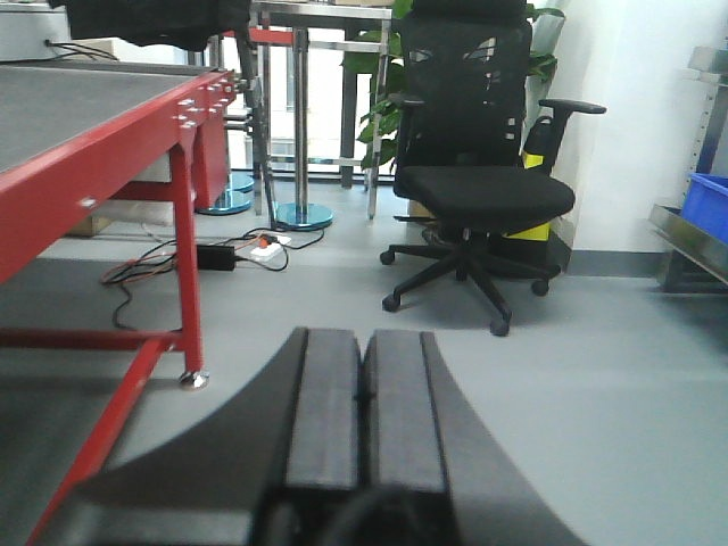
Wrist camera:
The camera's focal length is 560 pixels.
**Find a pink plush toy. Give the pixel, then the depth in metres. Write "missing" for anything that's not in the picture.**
missing

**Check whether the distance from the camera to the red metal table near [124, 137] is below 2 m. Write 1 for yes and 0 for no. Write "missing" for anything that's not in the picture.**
1

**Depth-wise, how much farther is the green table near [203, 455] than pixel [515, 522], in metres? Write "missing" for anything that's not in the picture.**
missing

